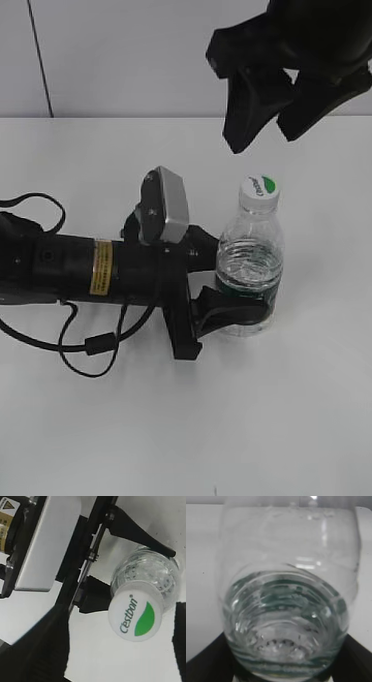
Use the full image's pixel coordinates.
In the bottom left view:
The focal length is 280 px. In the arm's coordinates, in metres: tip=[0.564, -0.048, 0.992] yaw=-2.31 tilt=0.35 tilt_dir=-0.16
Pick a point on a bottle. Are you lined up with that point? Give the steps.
Bottle: pixel (149, 574)
Spot straight below the gripper: (134, 602)
Error right in the picture ≈ 0.003 m
Error up in the picture ≈ 0.006 m
Picture right, in the arm's axes = (cos(yaw), sin(yaw)) = (cos(-2.31), sin(-2.31)) = (-0.674, -0.739)
Picture up, in the arm's axes = (-sin(yaw), cos(yaw)) = (0.739, -0.674)
Move = error right × picture right + error up × picture up = 0.003 × (-0.674, -0.739) + 0.006 × (0.739, -0.674) = (0.002, -0.006) m
New position = tip + move = (0.564, -0.048) + (0.002, -0.006) = (0.566, -0.054) m
Length of the move = √(0.002² + (-0.006)²) = 0.006 m
Lined up (within 0.02 m)? 0.006 < 0.02, so yes
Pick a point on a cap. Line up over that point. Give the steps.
Cap: pixel (135, 616)
Spot straight below the gripper: (134, 602)
Error right in the picture ≈ 0.001 m
Error up in the picture ≈ -0.009 m
Picture right, in the arm's axes = (cos(yaw), sin(yaw)) = (cos(-2.31), sin(-2.31)) = (-0.674, -0.739)
Picture up, in the arm's axes = (-sin(yaw), cos(yaw)) = (0.739, -0.674)
Move = error right × picture right + error up × picture up = 0.001 × (-0.674, -0.739) + (-0.009) × (0.739, -0.674) = (-0.007, 0.005) m
New position = tip + move = (0.564, -0.048) + (-0.007, 0.005) = (0.557, -0.043) m
Length of the move = √((-0.007)² + 0.005²) = 0.009 m
Lined up before moving (within 0.02 m)? 0.009 < 0.02, so yes
